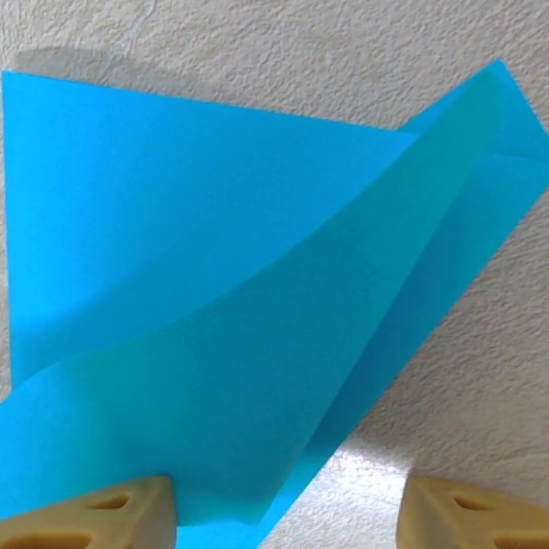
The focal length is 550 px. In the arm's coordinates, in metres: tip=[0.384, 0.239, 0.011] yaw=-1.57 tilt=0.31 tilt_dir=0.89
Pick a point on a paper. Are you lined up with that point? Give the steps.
Paper: at (230, 272)
Spot straight below the gripper: (295, 497)
Gap right in the image ≈ -0.010 m
Gap up in the image ≈ 0.040 m
Image right, in the arm's axes = (cos(yaw), sin(yaw)) = (cos(-1.57), sin(-1.57)) = (0.001, -1.000)
Image up, in the arm's axes = (-sin(yaw), cos(yaw)) = (1.000, 0.001)
Move = gap right * image right + gap up * image up = -0.010 * (0.001, -1.000) + 0.040 * (1.000, 0.001) = (0.040, 0.010) m
Target = tip + move = (0.384, 0.239) + (0.040, 0.010) = (0.424, 0.249) m
Length of the move = sqrt(0.040^2 + 0.010^2) = 0.041 m
Lined up (within 0.02 m)? 0.041 >= 0.02, so no
